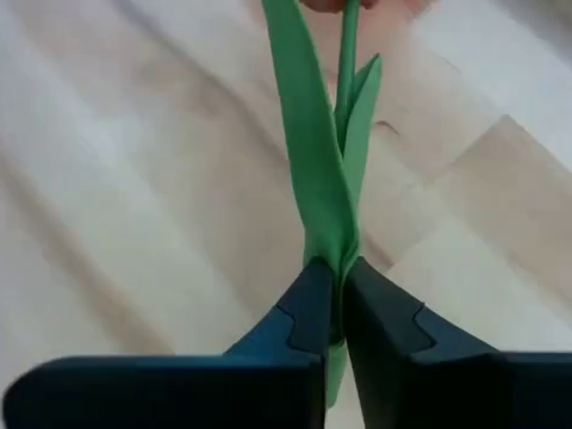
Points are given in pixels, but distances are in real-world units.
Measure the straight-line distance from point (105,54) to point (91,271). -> 104 millimetres.
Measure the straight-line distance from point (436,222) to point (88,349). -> 160 millimetres.
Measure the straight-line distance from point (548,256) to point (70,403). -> 157 millimetres.
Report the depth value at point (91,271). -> 180 millimetres.
